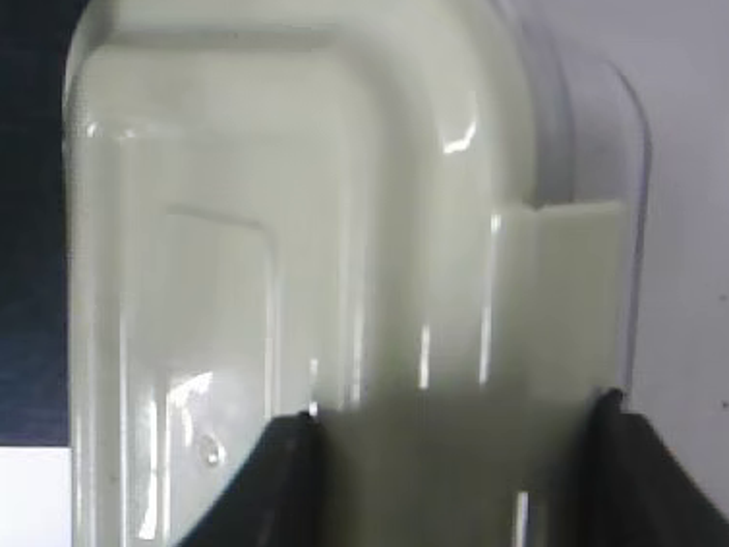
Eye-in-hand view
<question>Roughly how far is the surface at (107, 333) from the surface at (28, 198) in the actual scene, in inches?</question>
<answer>Somewhere around 2.8 in.</answer>
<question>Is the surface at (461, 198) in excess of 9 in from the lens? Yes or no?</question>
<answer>no</answer>
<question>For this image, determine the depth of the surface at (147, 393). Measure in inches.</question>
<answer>It's roughly 5.6 in from the lens.</answer>
